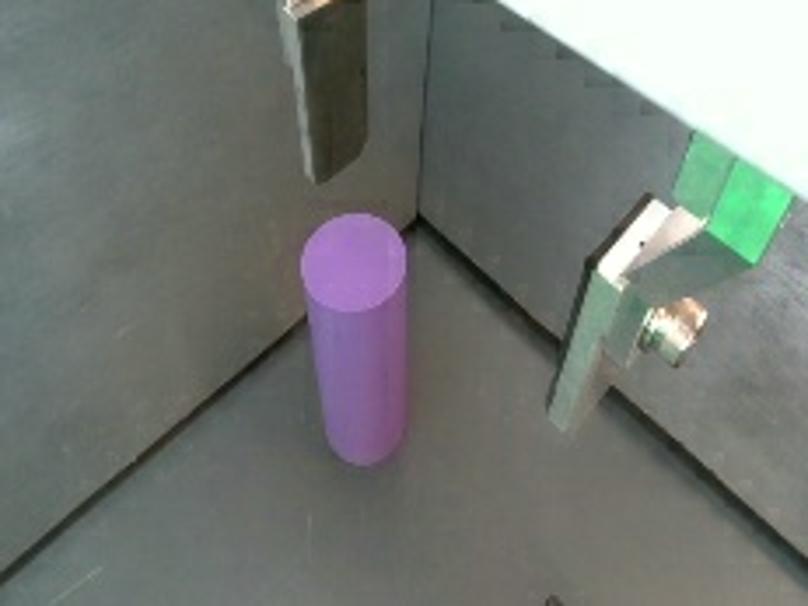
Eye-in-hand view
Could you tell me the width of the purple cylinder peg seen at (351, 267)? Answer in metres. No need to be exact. Maybe 0.04 metres.
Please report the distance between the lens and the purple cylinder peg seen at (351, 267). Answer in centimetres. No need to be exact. That's 26 centimetres.
